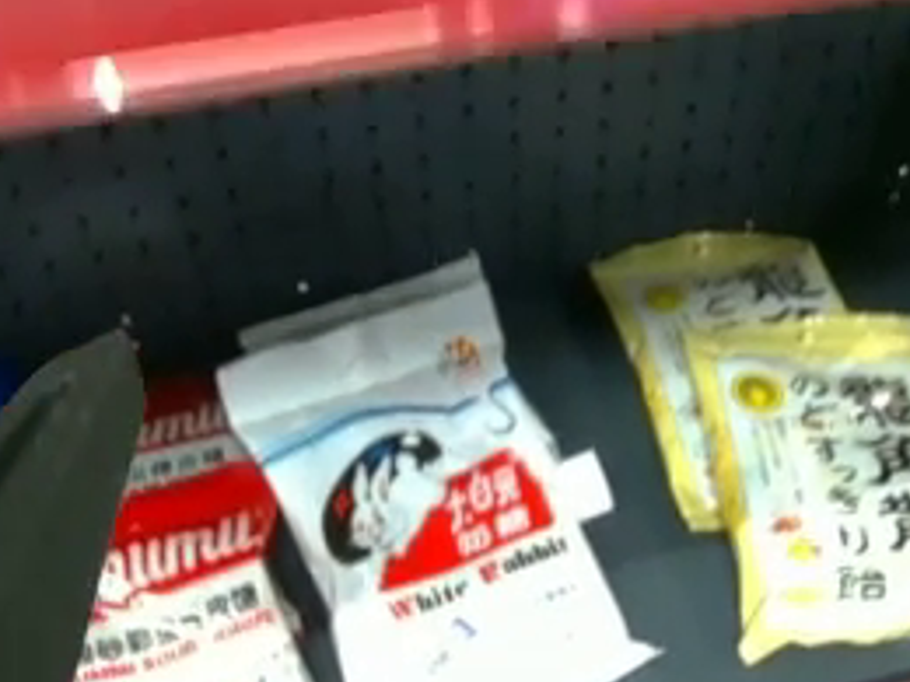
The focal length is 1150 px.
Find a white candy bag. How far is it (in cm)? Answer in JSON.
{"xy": [379, 414], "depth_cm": 54.7}
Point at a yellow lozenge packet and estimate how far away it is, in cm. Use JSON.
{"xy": [845, 494], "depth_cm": 55.1}
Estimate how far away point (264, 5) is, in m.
0.17
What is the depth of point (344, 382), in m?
0.56
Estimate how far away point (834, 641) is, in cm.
52.1
